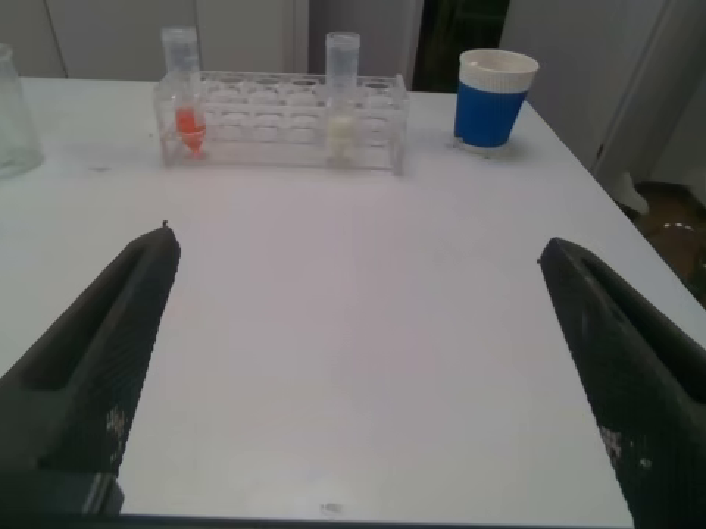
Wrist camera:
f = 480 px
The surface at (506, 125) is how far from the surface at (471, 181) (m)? About 0.085 m apart.
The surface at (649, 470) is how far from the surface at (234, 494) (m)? About 0.189 m apart.
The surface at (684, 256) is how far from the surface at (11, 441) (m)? About 1.896 m apart.
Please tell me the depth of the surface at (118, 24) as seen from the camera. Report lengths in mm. The camera is 1247 mm from the surface at (118, 24).
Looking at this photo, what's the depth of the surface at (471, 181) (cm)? Roughly 47.8 cm.
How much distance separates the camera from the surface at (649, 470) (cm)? Close to 8.4 cm.
